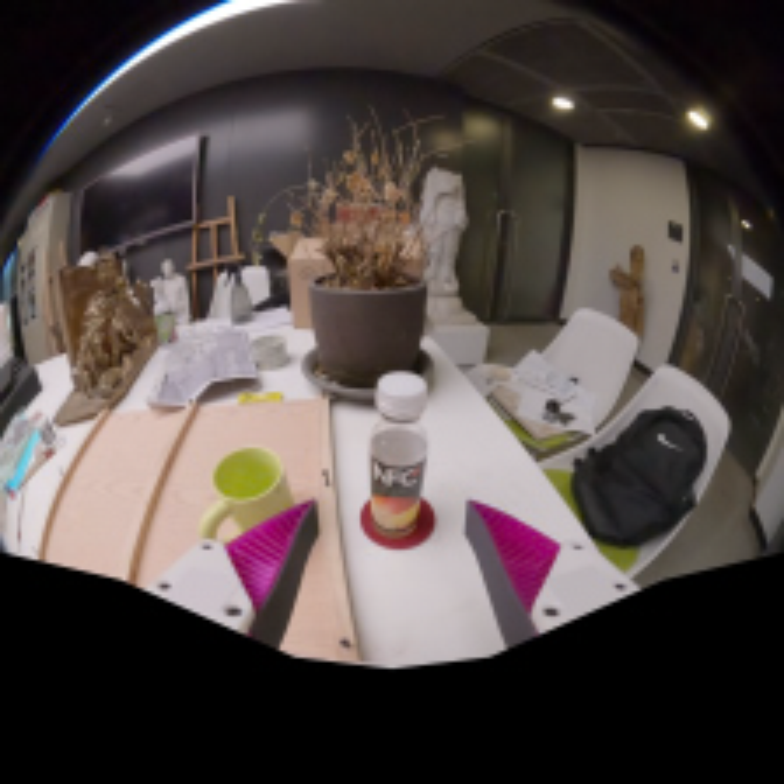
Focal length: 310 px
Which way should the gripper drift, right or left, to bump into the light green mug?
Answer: left
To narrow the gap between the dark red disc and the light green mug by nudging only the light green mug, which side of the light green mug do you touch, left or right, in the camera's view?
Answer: left
